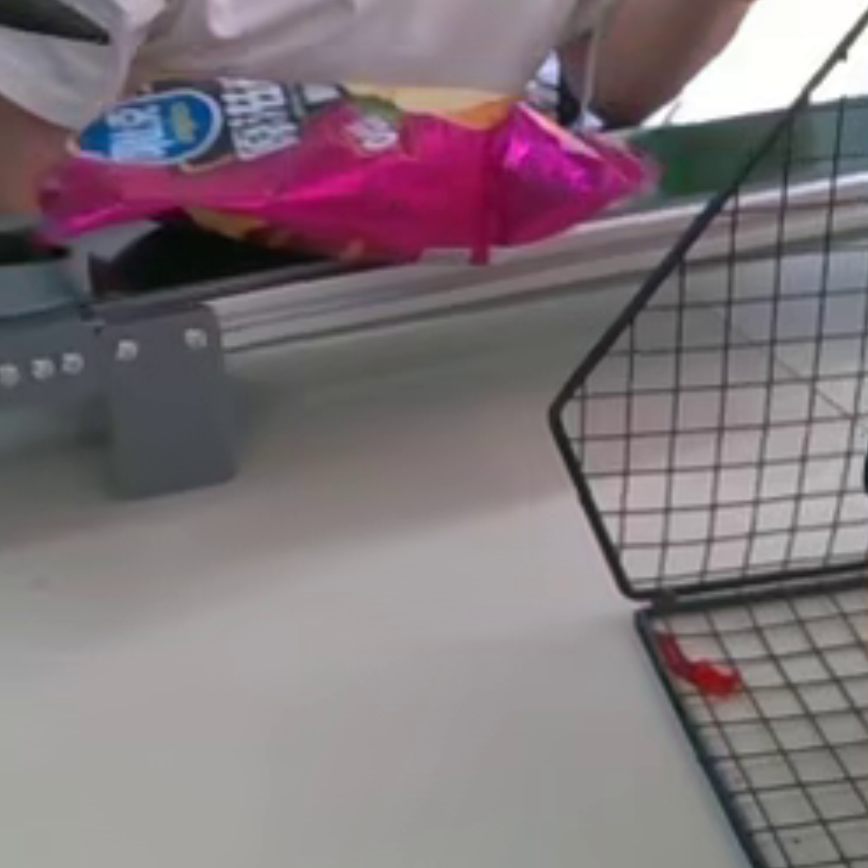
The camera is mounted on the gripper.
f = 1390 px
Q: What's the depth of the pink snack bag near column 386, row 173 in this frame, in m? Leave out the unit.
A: 0.48
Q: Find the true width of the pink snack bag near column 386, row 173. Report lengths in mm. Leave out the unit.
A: 59
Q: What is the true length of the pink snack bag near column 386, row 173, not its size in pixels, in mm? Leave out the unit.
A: 202
